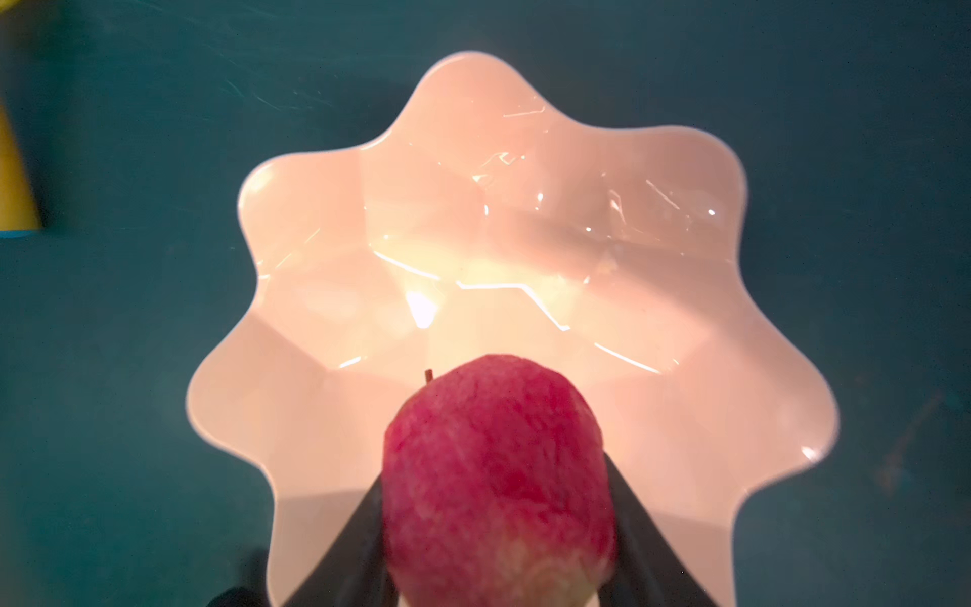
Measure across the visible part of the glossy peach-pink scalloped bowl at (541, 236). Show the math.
True size ≈ 22.7 cm
Opposite edges: (235, 328), (776, 330)
Size in pixels = √((776 − 235)² + (330 − 328)²) = 541 px
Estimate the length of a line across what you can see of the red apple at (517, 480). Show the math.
True size ≈ 4.5 cm
Opposite edges: (382, 480), (607, 480)
Size in pixels = 607 − 382 = 225 px
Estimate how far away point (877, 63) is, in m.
0.170
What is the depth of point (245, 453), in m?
0.158
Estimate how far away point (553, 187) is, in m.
0.155
